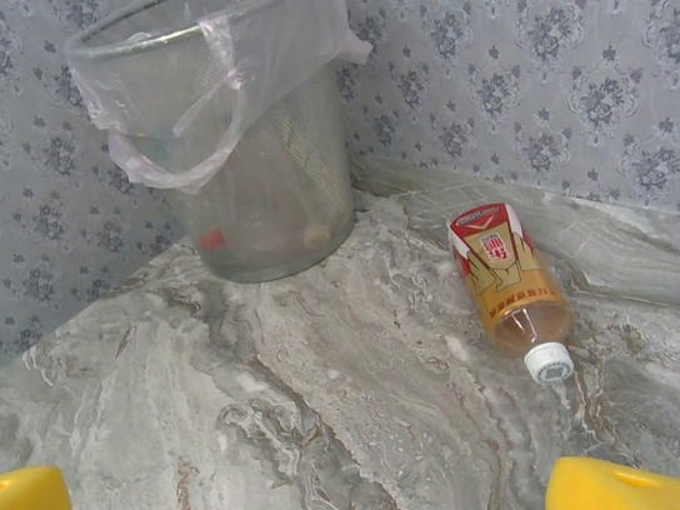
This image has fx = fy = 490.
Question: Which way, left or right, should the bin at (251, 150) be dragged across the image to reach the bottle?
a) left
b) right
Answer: b

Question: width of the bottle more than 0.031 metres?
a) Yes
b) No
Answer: a

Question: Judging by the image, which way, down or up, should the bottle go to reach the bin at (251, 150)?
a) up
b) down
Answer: a

